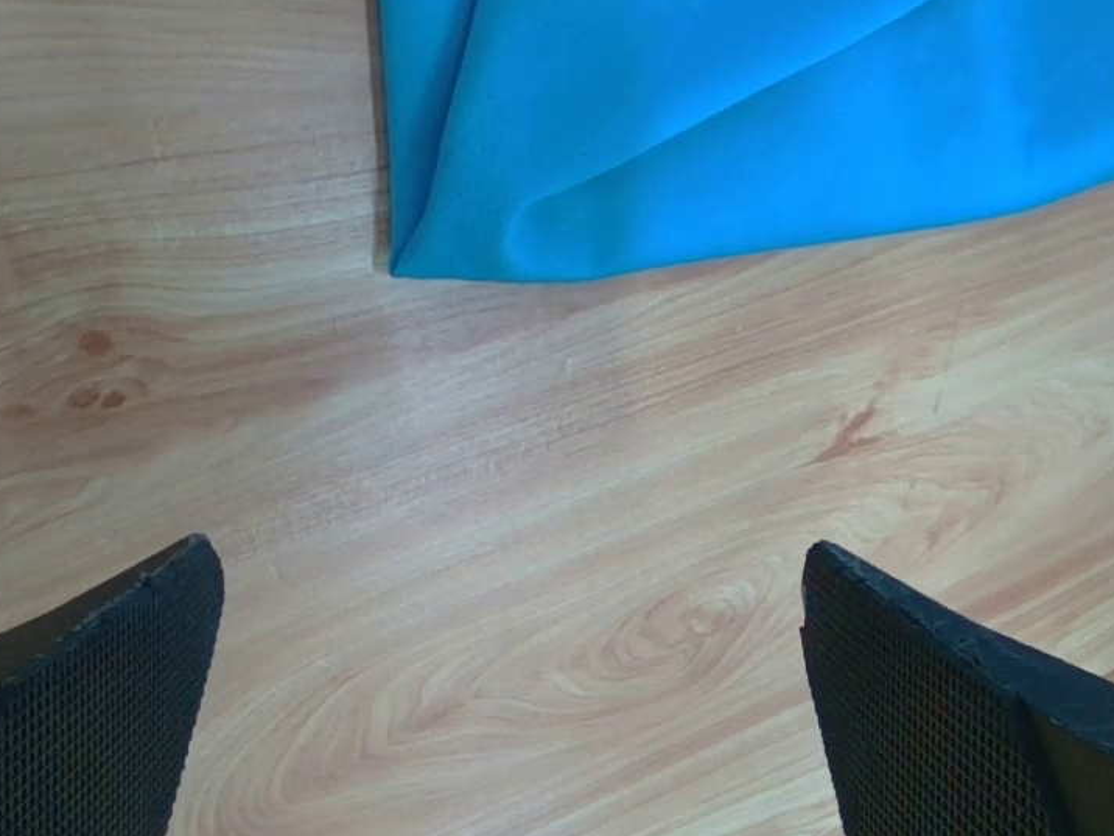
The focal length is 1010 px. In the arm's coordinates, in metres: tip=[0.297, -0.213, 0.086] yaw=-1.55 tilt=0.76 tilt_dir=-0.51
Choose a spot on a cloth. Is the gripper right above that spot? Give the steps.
Cloth: at (738, 61)
Where the gripper would land: (356, 449)
Gap right in the image ≈ 0.075 m
Gap up in the image ≈ 0.079 m
Image right, in the arm's axes = (cos(yaw), sin(yaw)) = (cos(-1.55), sin(-1.55)) = (0.021, -1.000)
Image up, in the arm's axes = (-sin(yaw), cos(yaw)) = (1.000, 0.021)
Move = gap right × image right + gap up × image up = 0.075 × (0.021, -1.000) + 0.079 × (1.000, 0.021) = (0.081, -0.073) m
Target = tip + move = (0.297, -0.213) + (0.081, -0.073) = (0.378, -0.286) m
Length of the move = √(0.081² + (-0.073)²) = 0.109 m
Lined up (within 0.02 m)? 0.109 ≥ 0.02, so no
